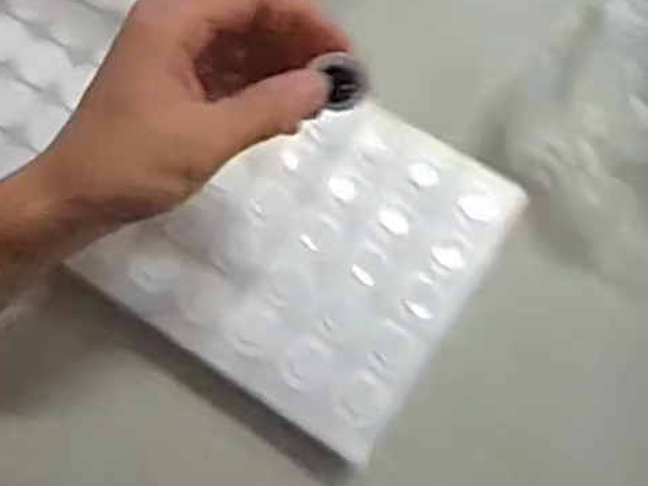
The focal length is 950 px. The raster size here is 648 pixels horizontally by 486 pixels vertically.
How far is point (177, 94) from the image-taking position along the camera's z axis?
33.9 centimetres

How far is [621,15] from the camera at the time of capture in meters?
0.500

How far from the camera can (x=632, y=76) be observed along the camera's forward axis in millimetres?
504

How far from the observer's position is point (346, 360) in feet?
1.496

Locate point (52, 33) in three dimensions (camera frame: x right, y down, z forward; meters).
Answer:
(-0.146, -0.113, 0.490)

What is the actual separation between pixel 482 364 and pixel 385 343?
0.056 meters

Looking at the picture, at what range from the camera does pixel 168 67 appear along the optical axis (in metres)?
0.338

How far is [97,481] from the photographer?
0.453m

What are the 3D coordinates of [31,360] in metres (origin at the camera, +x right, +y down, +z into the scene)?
(-0.145, 0.059, 0.460)

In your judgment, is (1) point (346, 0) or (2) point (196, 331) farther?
(1) point (346, 0)

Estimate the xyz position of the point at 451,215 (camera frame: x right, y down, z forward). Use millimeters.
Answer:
(62, -14, 482)

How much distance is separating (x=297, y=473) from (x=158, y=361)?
0.285ft

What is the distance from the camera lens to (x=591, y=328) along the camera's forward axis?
0.490 metres

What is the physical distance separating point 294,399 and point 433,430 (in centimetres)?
7.3

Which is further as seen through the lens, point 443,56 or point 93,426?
point 443,56

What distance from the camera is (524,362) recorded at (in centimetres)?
48.7

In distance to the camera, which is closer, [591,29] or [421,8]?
[591,29]

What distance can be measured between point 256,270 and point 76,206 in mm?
136

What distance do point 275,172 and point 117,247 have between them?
8.9 cm

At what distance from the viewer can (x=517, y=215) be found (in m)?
0.493

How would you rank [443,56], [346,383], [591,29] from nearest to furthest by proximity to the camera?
[346,383], [591,29], [443,56]

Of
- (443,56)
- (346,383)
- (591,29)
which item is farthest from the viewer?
(443,56)

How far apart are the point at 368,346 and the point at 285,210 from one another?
0.261 feet
